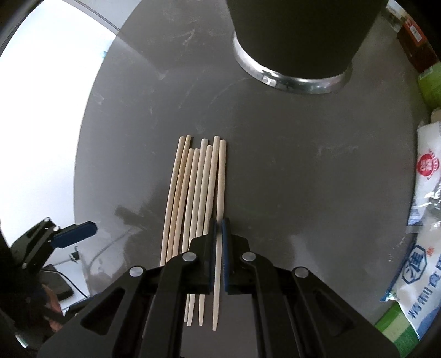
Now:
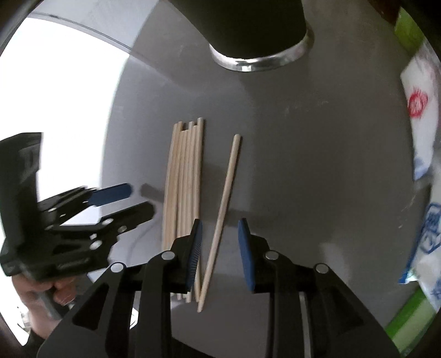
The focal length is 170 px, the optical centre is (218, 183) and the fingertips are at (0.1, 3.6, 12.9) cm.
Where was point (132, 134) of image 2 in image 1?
[117, 137]
